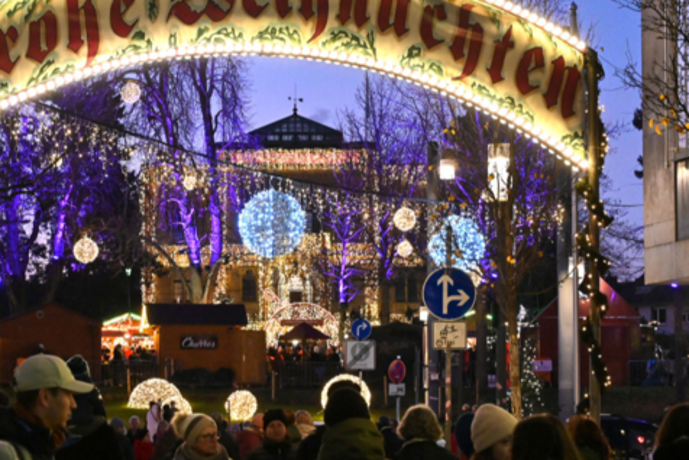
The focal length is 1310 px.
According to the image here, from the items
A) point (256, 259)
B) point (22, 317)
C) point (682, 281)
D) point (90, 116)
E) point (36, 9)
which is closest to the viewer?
point (36, 9)

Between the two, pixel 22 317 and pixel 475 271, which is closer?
pixel 475 271

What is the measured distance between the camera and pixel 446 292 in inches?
610

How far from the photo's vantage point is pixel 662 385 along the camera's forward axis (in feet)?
144

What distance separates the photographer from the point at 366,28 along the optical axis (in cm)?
1170

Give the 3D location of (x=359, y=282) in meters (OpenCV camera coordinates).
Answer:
(0.83, 2.88, 71.78)

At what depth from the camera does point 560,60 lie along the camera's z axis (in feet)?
39.0

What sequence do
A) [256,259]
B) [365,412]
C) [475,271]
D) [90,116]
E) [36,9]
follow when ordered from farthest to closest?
[256,259] > [90,116] > [475,271] > [36,9] > [365,412]

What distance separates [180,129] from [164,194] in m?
2.84

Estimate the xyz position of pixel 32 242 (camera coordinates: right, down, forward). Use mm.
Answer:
(-12926, 511, 54230)

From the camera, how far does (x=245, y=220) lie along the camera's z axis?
1775 inches

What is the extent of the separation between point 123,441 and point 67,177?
127 feet

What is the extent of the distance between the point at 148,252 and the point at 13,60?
1774 inches

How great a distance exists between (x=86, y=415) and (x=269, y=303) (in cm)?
5306

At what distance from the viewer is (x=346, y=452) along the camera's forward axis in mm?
6807

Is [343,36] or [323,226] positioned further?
[323,226]

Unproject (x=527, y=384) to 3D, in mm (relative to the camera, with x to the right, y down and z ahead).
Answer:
(5009, 4216, 36069)

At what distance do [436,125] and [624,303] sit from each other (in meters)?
11.7

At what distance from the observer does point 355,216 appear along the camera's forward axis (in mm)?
58667

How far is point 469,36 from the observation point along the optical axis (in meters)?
11.8

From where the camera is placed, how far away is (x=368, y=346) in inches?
890

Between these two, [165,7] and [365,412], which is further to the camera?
[165,7]

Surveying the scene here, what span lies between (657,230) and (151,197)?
31770mm
